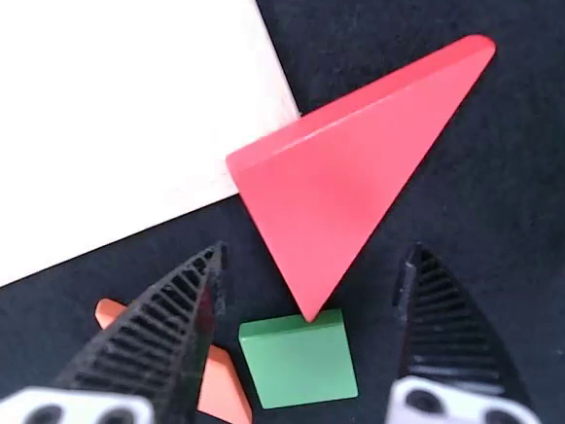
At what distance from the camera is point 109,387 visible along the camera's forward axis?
0.08 m

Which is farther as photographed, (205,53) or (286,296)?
(286,296)

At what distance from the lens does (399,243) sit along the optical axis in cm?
14.7

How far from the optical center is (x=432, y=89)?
0.11 meters

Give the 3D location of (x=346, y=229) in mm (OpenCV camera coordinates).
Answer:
(19, 5, 131)

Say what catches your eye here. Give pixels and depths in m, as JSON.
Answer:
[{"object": "green square", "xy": [299, 360], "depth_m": 0.156}, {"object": "large red triangle", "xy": [350, 167], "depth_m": 0.120}]

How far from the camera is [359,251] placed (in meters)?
0.15

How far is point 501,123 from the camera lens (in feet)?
0.42

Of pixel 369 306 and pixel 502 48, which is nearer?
pixel 502 48

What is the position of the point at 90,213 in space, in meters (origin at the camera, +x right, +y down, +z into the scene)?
(-0.059, 0.000, 0.133)

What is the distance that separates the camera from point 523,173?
0.14 m

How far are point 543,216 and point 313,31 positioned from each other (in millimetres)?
93

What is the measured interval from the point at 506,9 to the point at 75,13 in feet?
0.35

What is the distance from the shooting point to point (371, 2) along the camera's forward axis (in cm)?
11.0

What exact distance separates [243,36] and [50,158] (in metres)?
0.07

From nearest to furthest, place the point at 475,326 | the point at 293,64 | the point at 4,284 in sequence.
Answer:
1. the point at 475,326
2. the point at 293,64
3. the point at 4,284

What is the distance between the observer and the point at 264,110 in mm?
120
